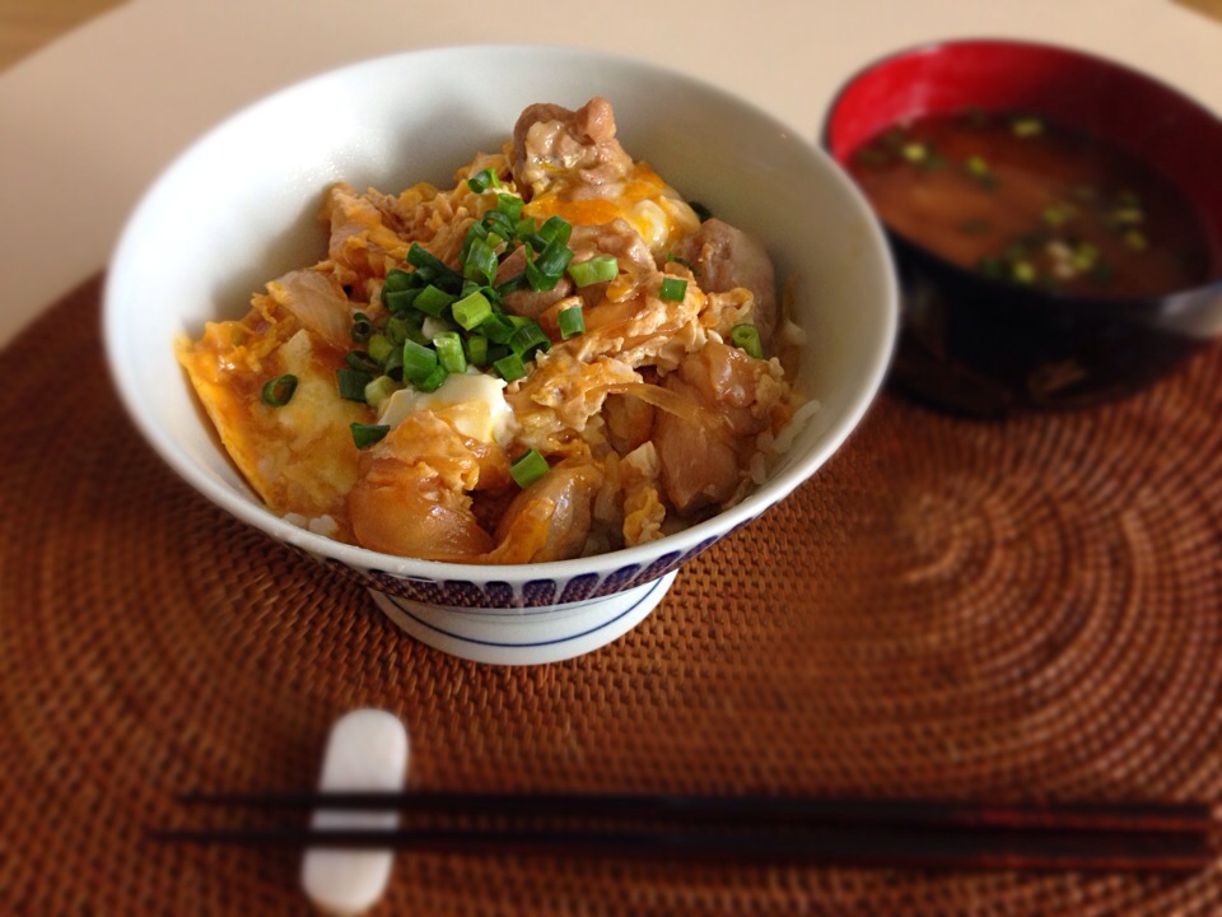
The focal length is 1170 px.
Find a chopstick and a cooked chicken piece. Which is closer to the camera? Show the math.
Chopstick: pixel (754, 829), depth ≈ 21.8 cm
Cooked chicken piece: pixel (735, 270), depth ≈ 25.1 cm
Depths: 21.8 < 25.1
Answer: chopstick
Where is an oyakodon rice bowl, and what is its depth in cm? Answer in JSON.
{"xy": [500, 334], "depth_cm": 23.2}
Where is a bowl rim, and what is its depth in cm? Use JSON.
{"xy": [503, 571], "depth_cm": 19.6}
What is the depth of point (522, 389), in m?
0.231
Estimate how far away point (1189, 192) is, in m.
0.293
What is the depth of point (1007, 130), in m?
0.309
